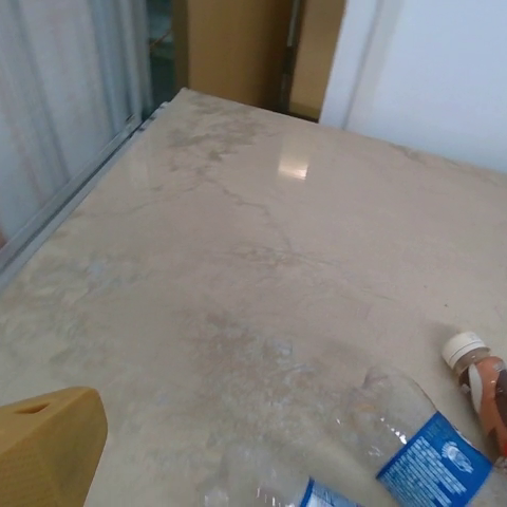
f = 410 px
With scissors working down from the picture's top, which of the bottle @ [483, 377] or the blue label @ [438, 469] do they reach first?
The bottle.

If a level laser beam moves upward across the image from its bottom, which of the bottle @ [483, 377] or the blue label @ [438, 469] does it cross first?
The blue label.

